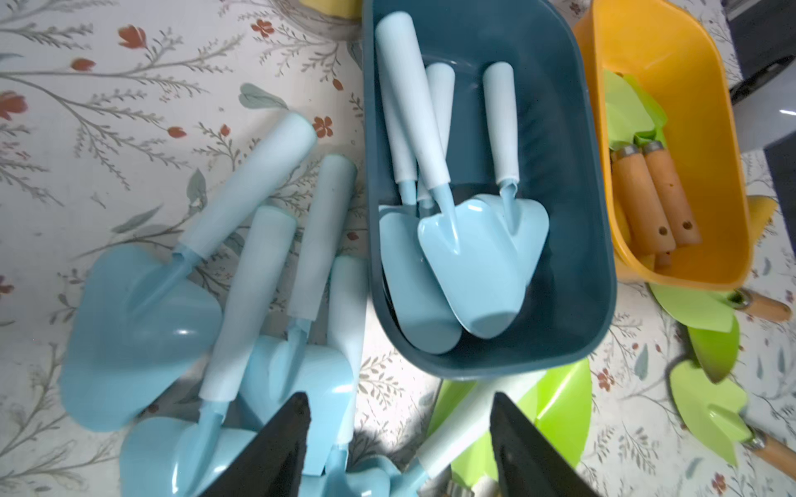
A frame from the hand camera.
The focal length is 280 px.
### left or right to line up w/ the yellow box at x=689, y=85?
right

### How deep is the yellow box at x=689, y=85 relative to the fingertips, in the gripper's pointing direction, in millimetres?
about 257 mm

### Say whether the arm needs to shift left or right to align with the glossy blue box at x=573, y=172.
right

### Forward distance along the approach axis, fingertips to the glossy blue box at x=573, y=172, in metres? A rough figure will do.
about 0.15 m

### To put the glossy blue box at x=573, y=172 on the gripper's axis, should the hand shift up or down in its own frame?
up

